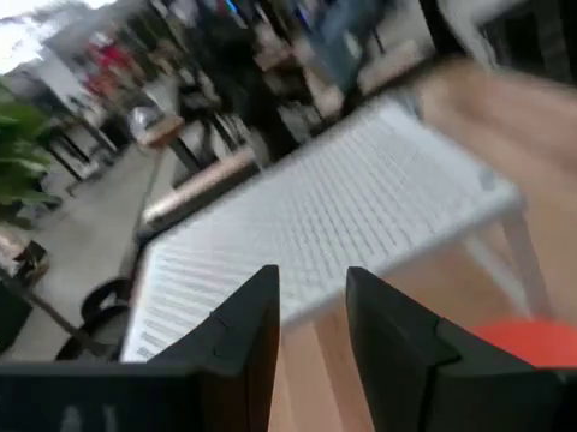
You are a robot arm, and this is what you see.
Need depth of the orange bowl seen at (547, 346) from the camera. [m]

About 0.265 meters.

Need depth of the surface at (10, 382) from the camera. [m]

About 0.034 meters.

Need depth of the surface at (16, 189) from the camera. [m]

About 0.352 meters.

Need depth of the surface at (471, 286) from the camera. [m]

About 0.362 meters.

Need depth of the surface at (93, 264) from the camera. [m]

About 3.136 meters.

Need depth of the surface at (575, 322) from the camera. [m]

About 0.292 meters.

